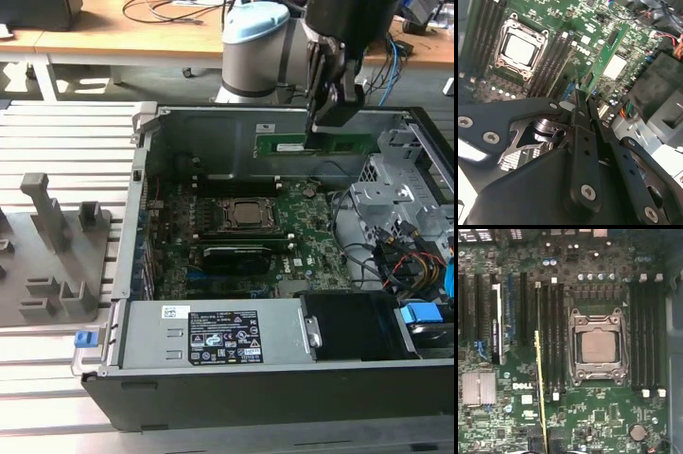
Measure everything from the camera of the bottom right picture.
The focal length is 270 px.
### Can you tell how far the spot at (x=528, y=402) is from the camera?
The camera is 36.3 centimeters from the spot at (x=528, y=402).

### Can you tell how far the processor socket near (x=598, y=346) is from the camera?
The camera is 36.5 centimeters from the processor socket near (x=598, y=346).

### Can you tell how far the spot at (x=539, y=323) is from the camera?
The camera is 36.0 centimeters from the spot at (x=539, y=323).

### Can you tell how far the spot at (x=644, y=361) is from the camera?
The camera is 37.8 centimeters from the spot at (x=644, y=361).

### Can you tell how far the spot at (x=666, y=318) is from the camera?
The camera is 38.2 centimeters from the spot at (x=666, y=318).

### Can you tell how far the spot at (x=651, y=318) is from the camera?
The camera is 38.0 centimeters from the spot at (x=651, y=318).

